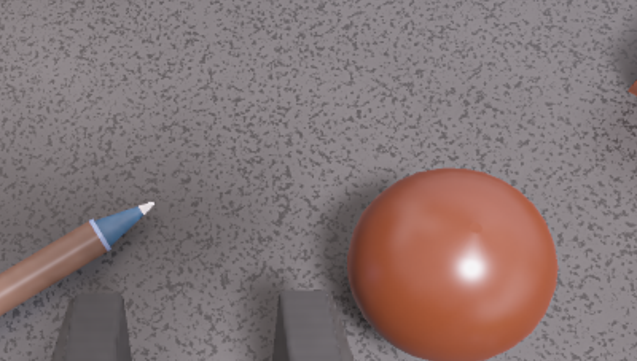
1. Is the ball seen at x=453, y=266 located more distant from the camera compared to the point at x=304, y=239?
No.
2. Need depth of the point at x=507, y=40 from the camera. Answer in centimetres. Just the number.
20.1
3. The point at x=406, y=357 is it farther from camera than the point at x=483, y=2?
No.
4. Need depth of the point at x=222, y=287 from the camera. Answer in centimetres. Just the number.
16.0
